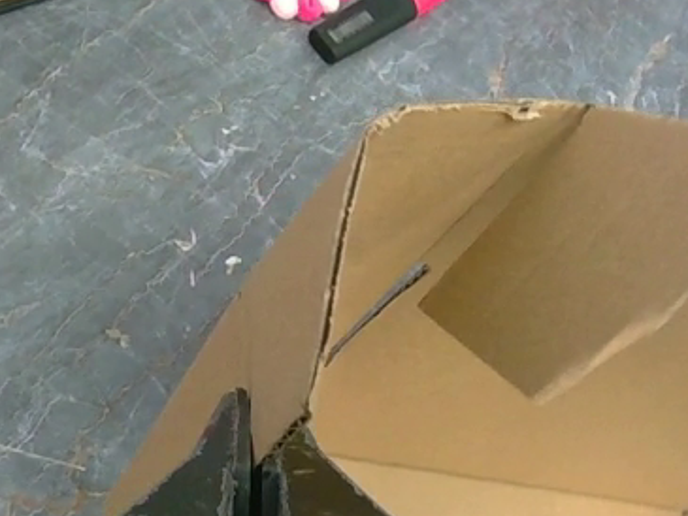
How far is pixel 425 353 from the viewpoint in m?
0.23

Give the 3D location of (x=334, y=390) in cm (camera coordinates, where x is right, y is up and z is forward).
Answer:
(-0.3, -4.5, 25.0)

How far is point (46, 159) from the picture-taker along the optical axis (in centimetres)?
34.2

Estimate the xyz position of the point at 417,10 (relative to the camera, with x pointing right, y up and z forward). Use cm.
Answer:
(4.4, 15.1, 46.9)

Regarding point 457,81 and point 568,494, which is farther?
point 457,81

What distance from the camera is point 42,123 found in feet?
1.15

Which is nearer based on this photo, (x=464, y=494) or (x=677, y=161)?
(x=677, y=161)

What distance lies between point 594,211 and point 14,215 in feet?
0.86

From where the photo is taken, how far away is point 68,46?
37.2cm

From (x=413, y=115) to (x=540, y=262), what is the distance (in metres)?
0.05

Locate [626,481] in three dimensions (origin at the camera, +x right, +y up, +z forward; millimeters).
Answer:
(119, -95, 318)

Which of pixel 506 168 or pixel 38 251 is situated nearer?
pixel 506 168

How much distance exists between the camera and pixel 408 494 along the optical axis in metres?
0.30

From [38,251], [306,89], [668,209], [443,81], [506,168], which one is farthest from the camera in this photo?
[443,81]

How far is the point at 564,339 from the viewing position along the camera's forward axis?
0.16 m

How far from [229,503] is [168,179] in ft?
0.97

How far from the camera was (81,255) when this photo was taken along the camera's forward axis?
0.33m

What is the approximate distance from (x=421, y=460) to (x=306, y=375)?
0.20m

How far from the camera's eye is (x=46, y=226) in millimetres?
329

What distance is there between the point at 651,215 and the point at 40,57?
314mm

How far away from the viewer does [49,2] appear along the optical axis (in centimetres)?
37.8

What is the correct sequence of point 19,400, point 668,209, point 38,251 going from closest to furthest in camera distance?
point 668,209 < point 19,400 < point 38,251
